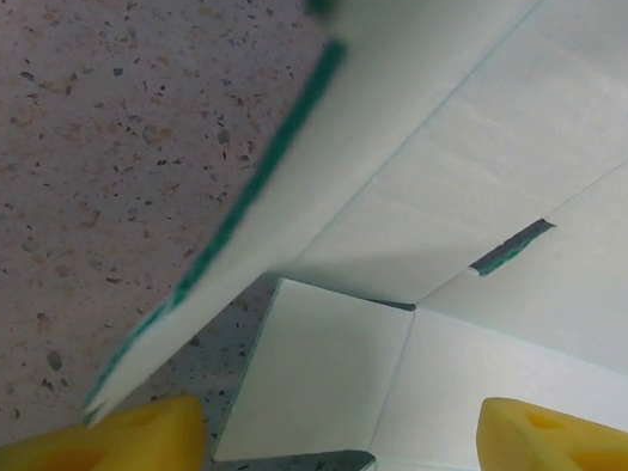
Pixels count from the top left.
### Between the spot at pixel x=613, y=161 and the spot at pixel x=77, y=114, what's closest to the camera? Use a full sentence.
Between the spot at pixel x=77, y=114 and the spot at pixel x=613, y=161, the nearer to the camera turns out to be the spot at pixel x=613, y=161.

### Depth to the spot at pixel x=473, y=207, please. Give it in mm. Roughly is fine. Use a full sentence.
The z-distance from the camera to the spot at pixel x=473, y=207 is 85 millimetres.

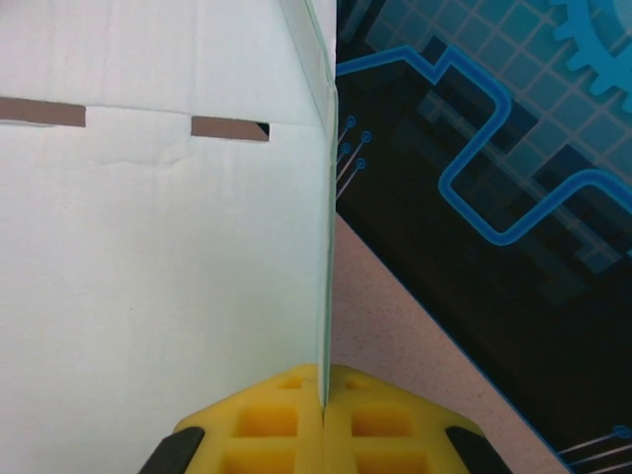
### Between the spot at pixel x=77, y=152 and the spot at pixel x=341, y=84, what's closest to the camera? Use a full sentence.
Between the spot at pixel x=341, y=84 and the spot at pixel x=77, y=152, the nearer to the camera turns out to be the spot at pixel x=77, y=152.

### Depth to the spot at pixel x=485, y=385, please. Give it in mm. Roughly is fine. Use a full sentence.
The z-distance from the camera to the spot at pixel x=485, y=385 is 548 millimetres.

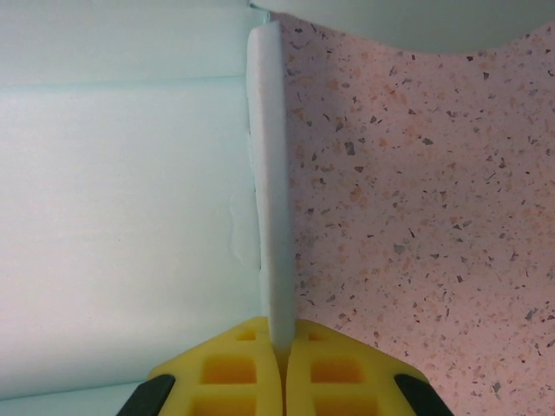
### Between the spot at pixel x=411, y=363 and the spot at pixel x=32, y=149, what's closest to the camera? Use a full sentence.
Between the spot at pixel x=32, y=149 and the spot at pixel x=411, y=363, the nearer to the camera turns out to be the spot at pixel x=32, y=149.

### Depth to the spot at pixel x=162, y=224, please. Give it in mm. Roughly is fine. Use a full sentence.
The z-distance from the camera to the spot at pixel x=162, y=224 is 109 millimetres.

